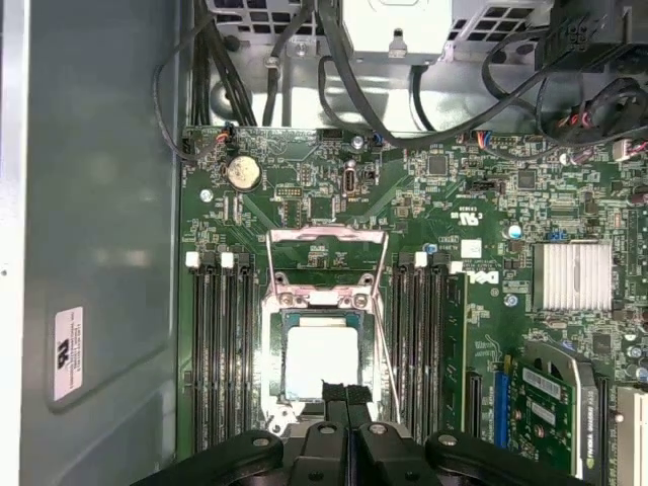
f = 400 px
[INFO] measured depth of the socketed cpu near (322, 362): 24.7 cm.
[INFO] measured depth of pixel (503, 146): 26.0 cm.
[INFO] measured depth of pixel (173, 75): 24.1 cm.
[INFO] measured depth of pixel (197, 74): 26.9 cm.
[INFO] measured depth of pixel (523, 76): 27.6 cm.
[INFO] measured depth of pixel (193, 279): 25.0 cm.
